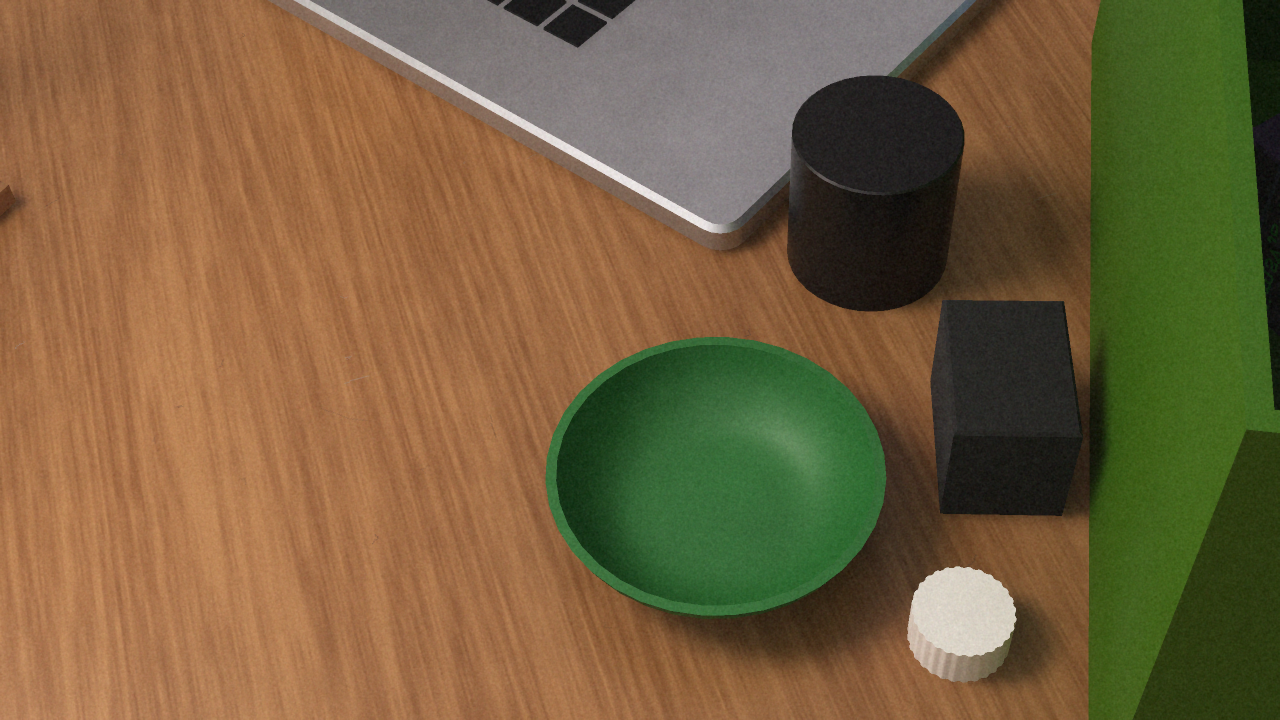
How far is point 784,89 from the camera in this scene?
0.594 metres

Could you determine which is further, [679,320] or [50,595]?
[679,320]

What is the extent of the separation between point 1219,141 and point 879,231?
16.7 cm

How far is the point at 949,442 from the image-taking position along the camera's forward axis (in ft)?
1.564

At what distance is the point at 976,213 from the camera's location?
22.49 inches

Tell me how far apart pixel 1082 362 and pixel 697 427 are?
0.396 feet

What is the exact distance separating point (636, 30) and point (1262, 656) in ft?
1.109

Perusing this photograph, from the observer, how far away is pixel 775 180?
0.567 m

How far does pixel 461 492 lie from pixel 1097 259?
208 millimetres

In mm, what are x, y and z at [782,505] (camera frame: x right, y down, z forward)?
(41, 42, 497)

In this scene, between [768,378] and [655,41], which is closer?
[768,378]

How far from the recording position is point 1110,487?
460 mm

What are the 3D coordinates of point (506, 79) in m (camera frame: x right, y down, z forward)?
(-0.046, -0.097, 0.603)

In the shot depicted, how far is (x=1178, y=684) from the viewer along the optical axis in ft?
1.227

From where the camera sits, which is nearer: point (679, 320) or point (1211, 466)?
point (1211, 466)

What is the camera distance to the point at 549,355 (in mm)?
540

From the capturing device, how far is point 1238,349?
1.042 feet
